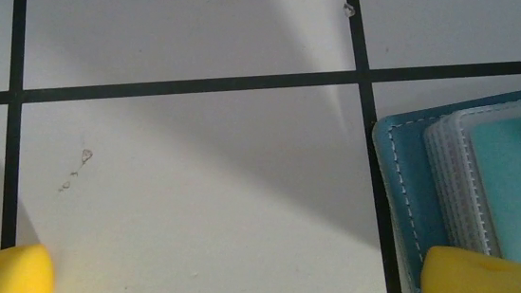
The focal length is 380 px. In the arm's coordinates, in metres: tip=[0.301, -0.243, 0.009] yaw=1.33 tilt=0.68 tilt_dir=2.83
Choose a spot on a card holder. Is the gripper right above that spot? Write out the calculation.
Card holder: at (404, 183)
Going straight down, the gripper lands at: (236, 262)
Error right in the image ≈ 0.044 m
Error up in the image ≈ 0.020 m
Image right, in the arm's axes = (cos(yaw), sin(yaw)) = (cos(1.33), sin(1.33)) = (0.238, 0.971)
Image up, in the arm's axes = (-sin(yaw), cos(yaw)) = (-0.971, 0.238)
Move = error right × image right + error up × image up = 0.044 × (0.238, 0.971) + 0.020 × (-0.971, 0.238) = (-0.009, 0.047) m
Goal = tip + move = (0.301, -0.243) + (-0.009, 0.047) = (0.292, -0.196) m
Length of the move = √((-0.009)² + 0.047²) = 0.048 m
Lined up (within 0.02 m)? 0.048 ≥ 0.02, so no
